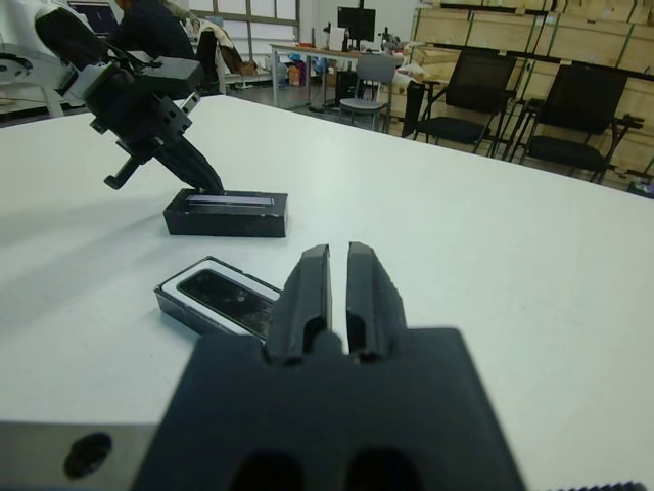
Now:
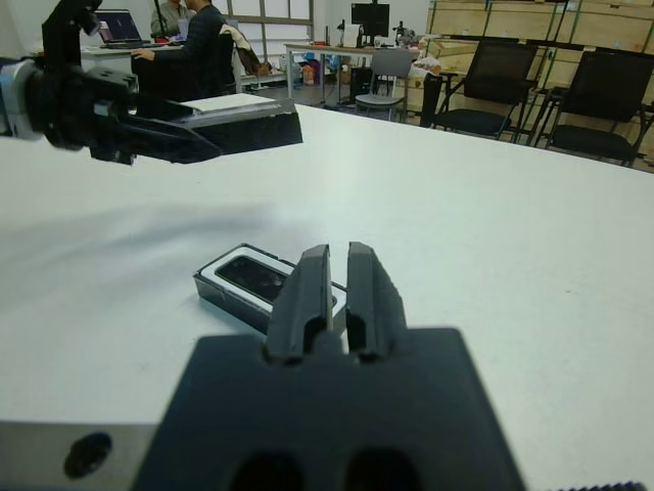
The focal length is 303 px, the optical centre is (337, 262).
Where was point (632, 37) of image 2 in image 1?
[606, 52]
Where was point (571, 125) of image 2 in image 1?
[547, 136]
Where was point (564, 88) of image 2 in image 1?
[541, 100]
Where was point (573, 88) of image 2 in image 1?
[550, 100]
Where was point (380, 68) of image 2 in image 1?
[365, 72]
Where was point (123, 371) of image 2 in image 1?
[76, 390]
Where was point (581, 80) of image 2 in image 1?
[558, 92]
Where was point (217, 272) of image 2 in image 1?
[179, 287]
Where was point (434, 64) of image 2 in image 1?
[418, 72]
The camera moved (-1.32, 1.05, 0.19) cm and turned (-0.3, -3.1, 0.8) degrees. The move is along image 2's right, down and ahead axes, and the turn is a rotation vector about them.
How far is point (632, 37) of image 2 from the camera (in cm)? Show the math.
In image 1: (606, 52)
Lens distortion: too large to triangulate
Depth by eye: about 180.2 cm
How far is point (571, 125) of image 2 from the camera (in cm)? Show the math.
In image 1: (547, 136)
Lens distortion: small
With the camera's turn undone = (547, 136) rotated by (0.3, 3.1, -0.8) degrees = (571, 126)
Disparity in y = 126 - 125 = 1 px, too small to triangulate
Depth by eye: about 205.1 cm
